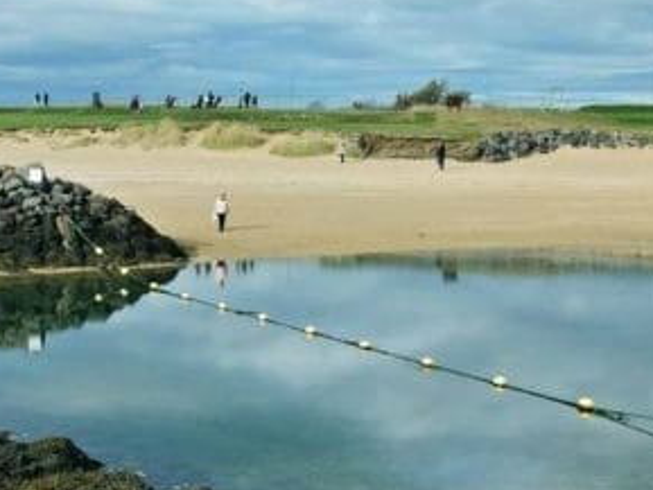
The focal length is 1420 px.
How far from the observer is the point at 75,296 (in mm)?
26814

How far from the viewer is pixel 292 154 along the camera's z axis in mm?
62825

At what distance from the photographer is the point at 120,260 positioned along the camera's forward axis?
103 ft

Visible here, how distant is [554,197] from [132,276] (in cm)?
2007

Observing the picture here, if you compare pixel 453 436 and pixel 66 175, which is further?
pixel 66 175

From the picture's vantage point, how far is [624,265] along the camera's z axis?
31.2 m

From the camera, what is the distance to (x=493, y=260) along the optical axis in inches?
1256

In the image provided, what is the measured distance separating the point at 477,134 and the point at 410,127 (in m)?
4.75

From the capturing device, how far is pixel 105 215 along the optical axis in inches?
1292

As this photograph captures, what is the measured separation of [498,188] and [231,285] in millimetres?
22770

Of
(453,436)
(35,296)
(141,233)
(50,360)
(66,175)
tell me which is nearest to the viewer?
(453,436)

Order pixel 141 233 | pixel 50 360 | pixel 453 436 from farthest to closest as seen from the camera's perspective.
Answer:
pixel 141 233 > pixel 50 360 > pixel 453 436

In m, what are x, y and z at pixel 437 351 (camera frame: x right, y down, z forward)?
(1.56, 1.51, 20.26)

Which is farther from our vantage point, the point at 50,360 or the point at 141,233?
the point at 141,233

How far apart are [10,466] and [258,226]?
2530cm

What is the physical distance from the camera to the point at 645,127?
73.0 m

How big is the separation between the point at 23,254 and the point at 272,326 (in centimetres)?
1000

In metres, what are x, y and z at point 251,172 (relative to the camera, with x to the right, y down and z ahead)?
(-2.91, -2.81, 55.05)

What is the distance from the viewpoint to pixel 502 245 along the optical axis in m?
34.6

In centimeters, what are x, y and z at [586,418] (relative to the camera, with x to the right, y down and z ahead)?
(287, 193, 1588)

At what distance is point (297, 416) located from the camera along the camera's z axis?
16176 mm

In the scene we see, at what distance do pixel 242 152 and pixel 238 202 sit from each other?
2007 cm
